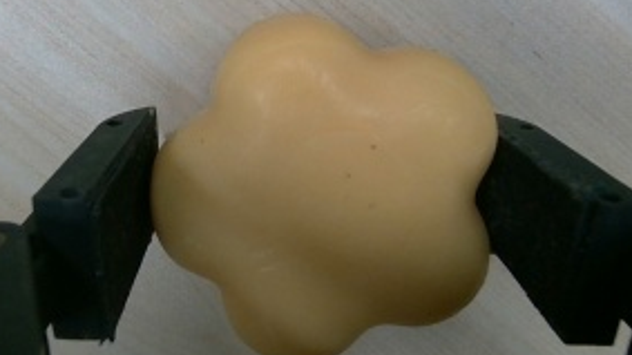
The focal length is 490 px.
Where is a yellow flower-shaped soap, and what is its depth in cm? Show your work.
Pixel: (318, 175)
Edges: (153, 180), (471, 200)
Size in the image = √((471 - 153)² + (200 - 180)²) = 319 px
Actual size ≈ 5.5 cm
Depth = focal length · actual size / size in the image = 490 · 5.5 / 319 = 8.4 cm
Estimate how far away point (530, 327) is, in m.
0.134
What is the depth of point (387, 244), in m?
0.079
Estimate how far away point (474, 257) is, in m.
0.083
